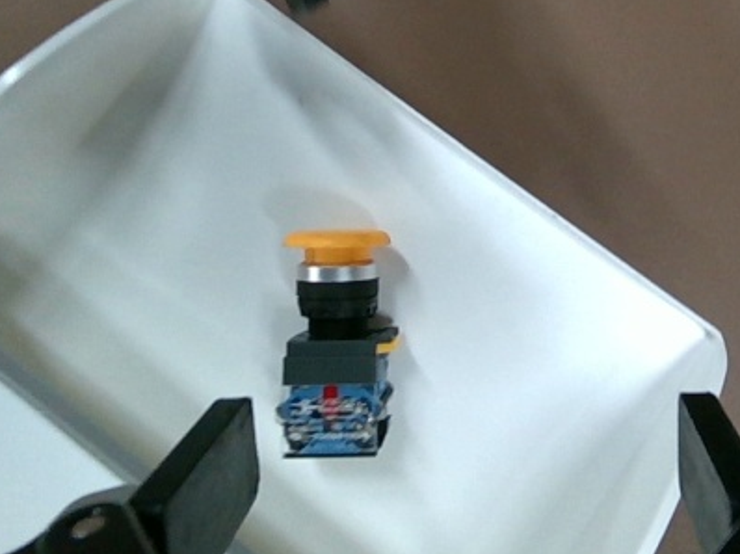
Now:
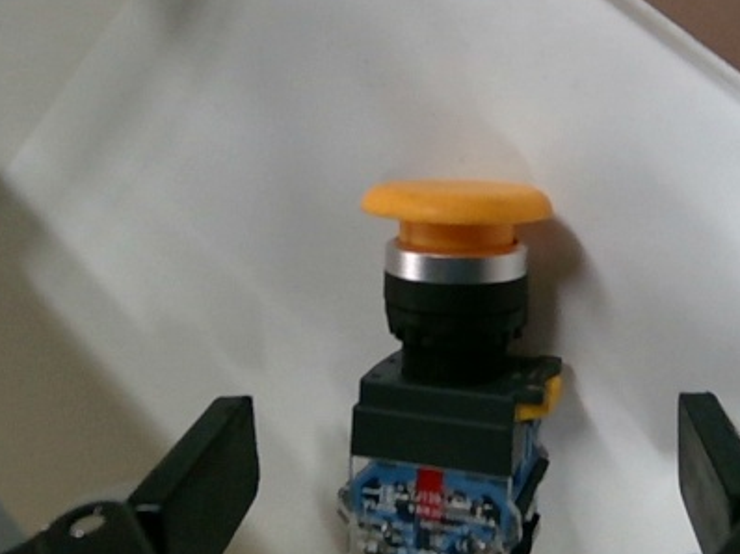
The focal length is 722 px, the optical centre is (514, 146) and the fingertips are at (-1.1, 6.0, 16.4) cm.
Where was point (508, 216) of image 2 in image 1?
[370, 243]
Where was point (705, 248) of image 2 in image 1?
[476, 257]
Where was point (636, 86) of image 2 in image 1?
[434, 170]
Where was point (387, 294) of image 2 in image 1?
[299, 292]
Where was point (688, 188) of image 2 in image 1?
[465, 225]
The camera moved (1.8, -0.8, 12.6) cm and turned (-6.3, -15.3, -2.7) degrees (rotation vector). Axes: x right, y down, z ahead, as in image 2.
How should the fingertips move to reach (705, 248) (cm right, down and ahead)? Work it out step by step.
Same point in image 1: (476, 257)
Lens distortion: small
Without the rotation = (476, 257) rotated by (6.3, 15.3, 2.7) degrees = (667, 180)
Shift in y = 180 - 248 = -68 px
Pixels from centre = 180 - 146 = 34 px
Depth = (focal length × move down - pixels from centre × move ahead) / shift = (722 × (-0.8) - 34 × 12.6) / (-68) = (-577.6 - 428.4) / (-68) = -1006 / (-68) = 14.8 cm
Right of the camera = (x - centre x) × depth / focal length = (705 - 514) × 14.8 / 722 = 3.9 cm
Down from the camera = (y - centre y) × depth / focal length = (248 - 146) × 14.8 / 722 = 2.1 cm
From the fingertips = (right, down, depth) - fingertips = (3.9, 2.1, 14.8) - (-1.1, 6.0, 16.4) = (5.0, -3.9, -1.6) cm
If I closed now, would that point be between the fingertips? no
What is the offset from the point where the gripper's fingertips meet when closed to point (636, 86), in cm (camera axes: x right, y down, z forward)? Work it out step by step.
Same point in image 1: (434, 170)
Lens distortion: small
Without the rotation = (434, 170) rotated by (6.3, 15.3, 2.7) degrees = (629, 91)
Shift in x = 629 - 636 = -7 px, too small to triangulate
Depth ≈ 15.7 cm
Right of the camera = (x - centre x) × depth / focal length = (636 - 514) × 15.7 / 722 = 2.7 cm
Down from the camera = (y - centre y) × depth / focal length = (86 - 146) × 15.7 / 722 = -1.3 cm
From the fingertips = (right, down, depth) - fingertips = (2.7, -1.3, 15.7) - (-1.1, 6.0, 16.4) = (3.8, -7.3, -0.7) cm
If I closed now, would that point be between the fingertips? no
